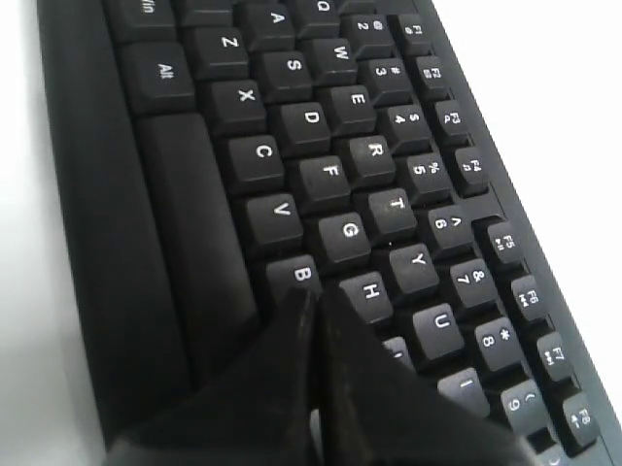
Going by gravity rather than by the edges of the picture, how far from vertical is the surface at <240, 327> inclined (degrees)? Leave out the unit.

85

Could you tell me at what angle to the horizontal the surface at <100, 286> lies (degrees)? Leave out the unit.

33

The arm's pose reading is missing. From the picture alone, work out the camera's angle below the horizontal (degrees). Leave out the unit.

60

